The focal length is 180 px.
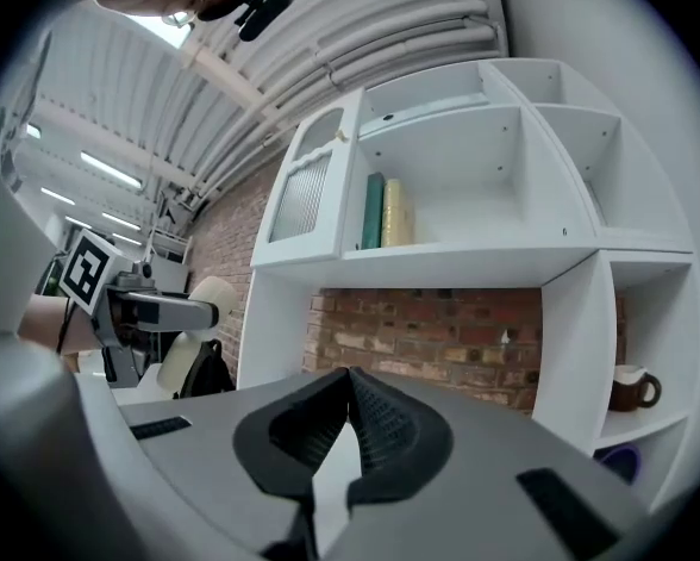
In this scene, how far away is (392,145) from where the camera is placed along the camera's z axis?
402 millimetres

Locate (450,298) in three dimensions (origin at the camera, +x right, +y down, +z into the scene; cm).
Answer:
(31.2, 5.6, 51.5)

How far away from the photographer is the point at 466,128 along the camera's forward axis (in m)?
0.302

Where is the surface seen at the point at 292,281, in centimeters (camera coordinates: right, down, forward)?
(-20.2, 0.5, 61.0)

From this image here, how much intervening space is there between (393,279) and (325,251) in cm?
18.9

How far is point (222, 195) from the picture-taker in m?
2.182

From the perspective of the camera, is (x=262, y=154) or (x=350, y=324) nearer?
(x=350, y=324)

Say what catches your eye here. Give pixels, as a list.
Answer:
- mug (633, 388)

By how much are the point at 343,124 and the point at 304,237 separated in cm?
38.8

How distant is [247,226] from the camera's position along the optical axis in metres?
1.356

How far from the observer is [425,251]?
0.259 meters

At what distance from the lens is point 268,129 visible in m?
1.204

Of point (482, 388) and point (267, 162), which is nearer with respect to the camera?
point (482, 388)

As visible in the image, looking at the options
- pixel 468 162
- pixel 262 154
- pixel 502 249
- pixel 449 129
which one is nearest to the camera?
pixel 502 249

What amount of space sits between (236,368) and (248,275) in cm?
62.7

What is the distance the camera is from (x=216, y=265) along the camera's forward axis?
5.049 feet

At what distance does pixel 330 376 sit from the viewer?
0.324 feet

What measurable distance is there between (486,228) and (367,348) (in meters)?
0.538
